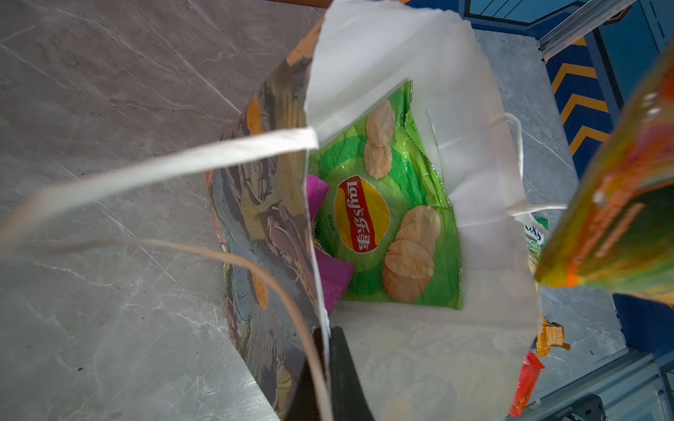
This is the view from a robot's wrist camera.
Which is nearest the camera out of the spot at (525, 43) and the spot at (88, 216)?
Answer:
In the depth comparison of the spot at (525, 43) and the spot at (88, 216), the closer one is the spot at (88, 216).
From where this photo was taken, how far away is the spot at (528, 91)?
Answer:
The depth of the spot at (528, 91) is 56.2 cm.
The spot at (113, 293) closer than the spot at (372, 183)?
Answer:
no
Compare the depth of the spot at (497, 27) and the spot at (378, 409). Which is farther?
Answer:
From the camera's viewpoint, the farther of the spot at (497, 27) and the spot at (378, 409) is the spot at (497, 27).
